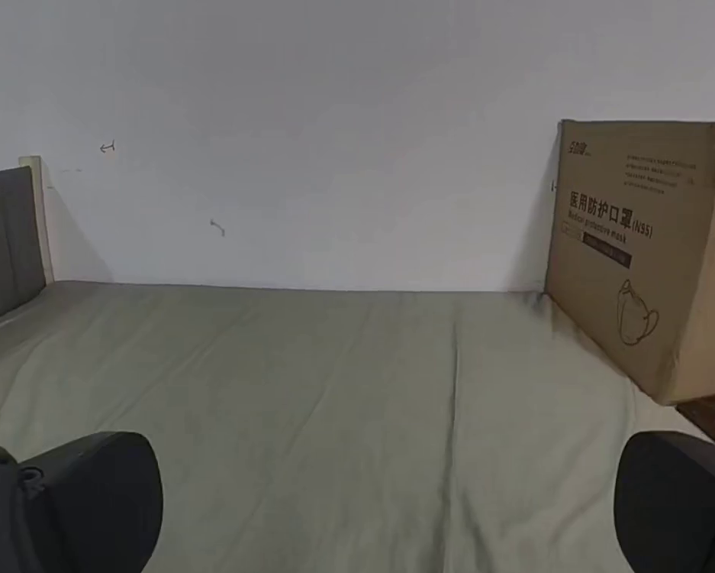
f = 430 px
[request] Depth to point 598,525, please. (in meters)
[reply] Approximately 0.415m.
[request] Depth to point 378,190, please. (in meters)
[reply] Approximately 1.092m.
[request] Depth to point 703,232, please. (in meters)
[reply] Approximately 0.534m.
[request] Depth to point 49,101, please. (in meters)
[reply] Approximately 0.993m.
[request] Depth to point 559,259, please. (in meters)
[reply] Approximately 1.086m.
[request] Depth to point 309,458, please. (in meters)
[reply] Approximately 0.560m.
